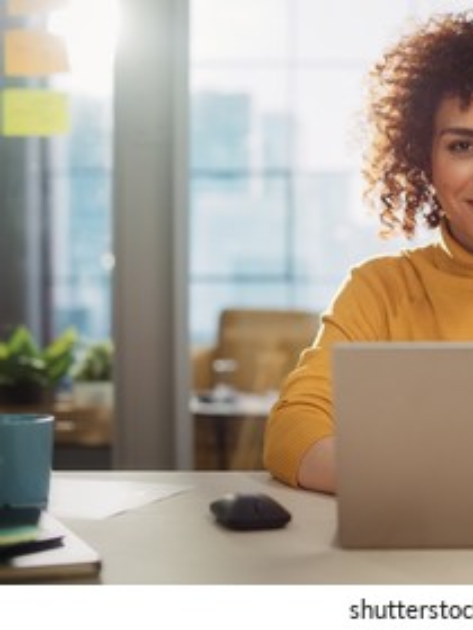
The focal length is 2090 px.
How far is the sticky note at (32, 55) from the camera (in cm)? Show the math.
Edges: (4, 53), (67, 53)
Actual size ≈ 10.1 cm
Size in the image = 67 − 4 = 63 px
Distance from the camera = focal length × actual size / size in the image = 2090 × 10.1 / 63 = 335.1 cm
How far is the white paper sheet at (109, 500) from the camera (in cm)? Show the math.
Edges: (51, 479), (190, 488)
Actual size ≈ 13.1 cm
Size in the image = √((190 − 51)² + (488 − 479)²) = 139 px
Distance from the camera = focal length × actual size / size in the image = 2090 × 13.1 / 139 = 197.0 cm
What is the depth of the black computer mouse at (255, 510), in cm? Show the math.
Edges: (210, 512), (290, 512)
Actual size ≈ 7.0 cm
Size in the image = 290 − 210 = 80 px
Distance from the camera = focal length × actual size / size in the image = 2090 × 7.0 / 80 = 182.9 cm
